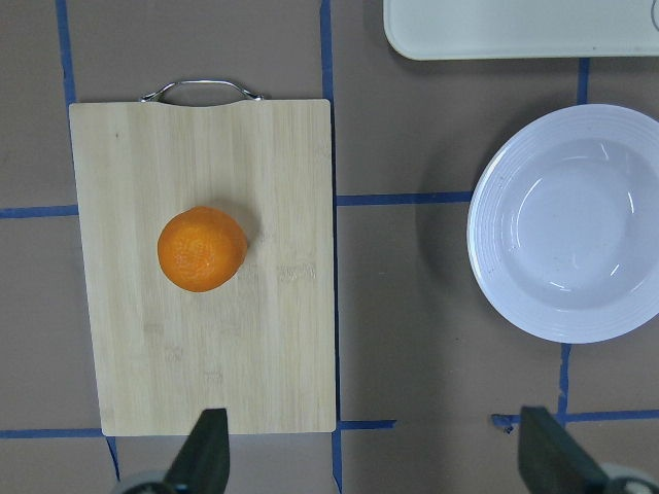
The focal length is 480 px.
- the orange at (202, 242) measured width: 3 inches
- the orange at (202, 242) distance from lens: 16 inches
